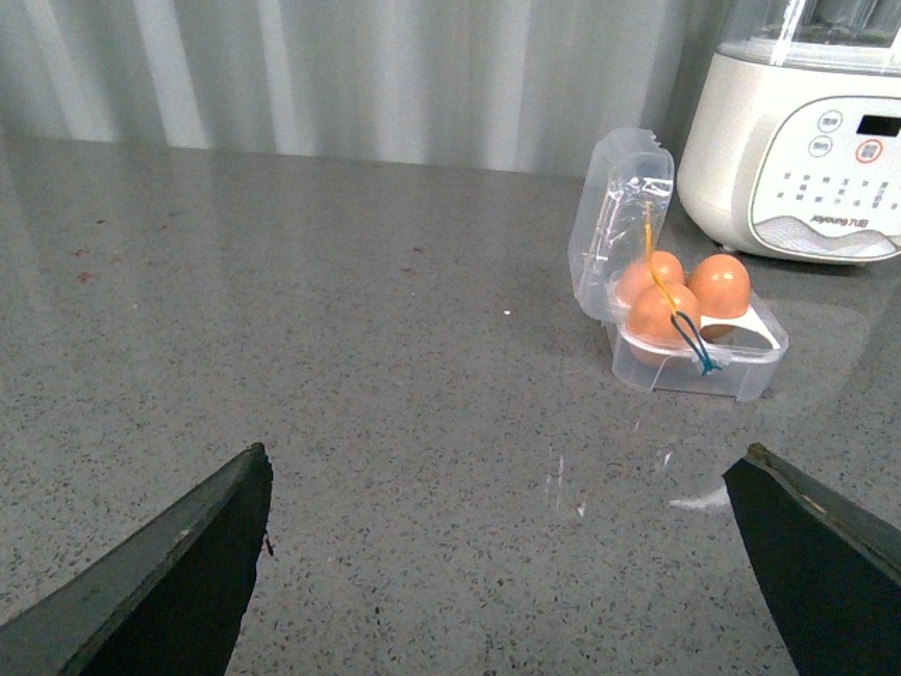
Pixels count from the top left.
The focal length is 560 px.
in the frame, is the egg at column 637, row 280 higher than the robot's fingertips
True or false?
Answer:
true
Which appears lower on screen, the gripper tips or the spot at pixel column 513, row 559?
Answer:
the spot at pixel column 513, row 559
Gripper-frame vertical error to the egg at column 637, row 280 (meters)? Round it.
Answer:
down by 0.07 m
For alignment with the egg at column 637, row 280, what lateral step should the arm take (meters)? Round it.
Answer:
right by 0.10 m
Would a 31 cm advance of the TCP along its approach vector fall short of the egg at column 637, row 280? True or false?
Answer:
false
